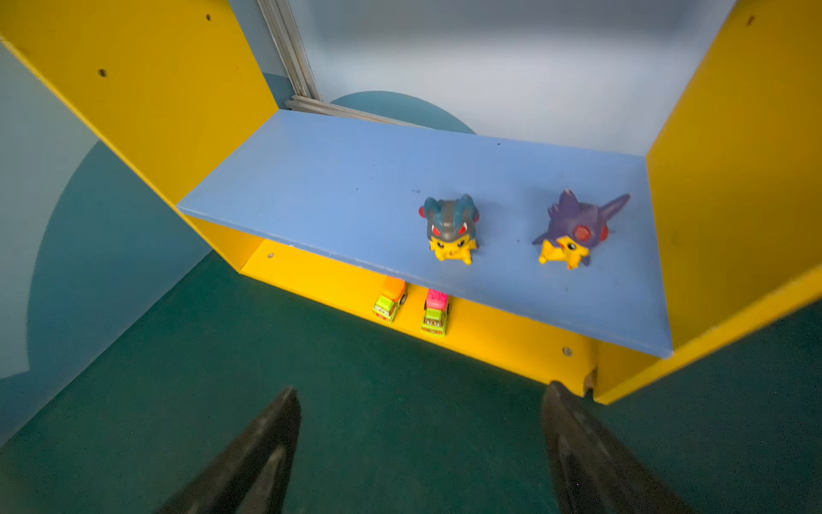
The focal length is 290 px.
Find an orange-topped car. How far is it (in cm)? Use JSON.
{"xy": [392, 297], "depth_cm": 36.0}
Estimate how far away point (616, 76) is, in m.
0.337
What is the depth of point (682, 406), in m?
0.295
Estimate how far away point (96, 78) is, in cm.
25.1
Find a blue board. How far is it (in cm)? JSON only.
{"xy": [326, 184], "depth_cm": 33.5}
